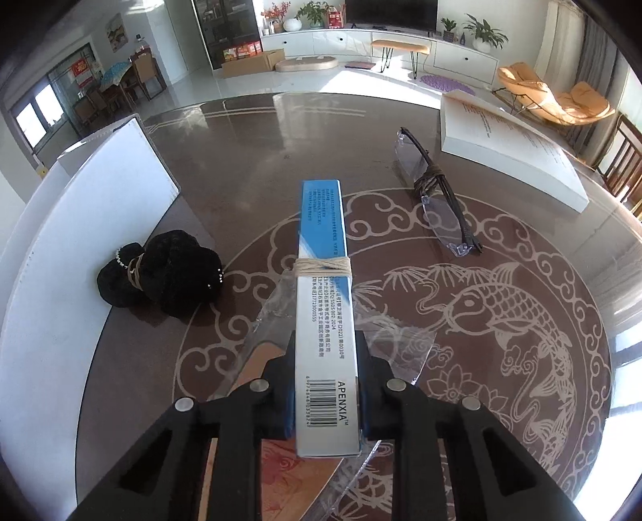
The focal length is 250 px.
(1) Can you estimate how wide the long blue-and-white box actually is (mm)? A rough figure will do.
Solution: 24 millimeters
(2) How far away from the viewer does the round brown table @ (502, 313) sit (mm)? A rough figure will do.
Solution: 139 millimeters
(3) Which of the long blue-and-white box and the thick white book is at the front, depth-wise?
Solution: the long blue-and-white box
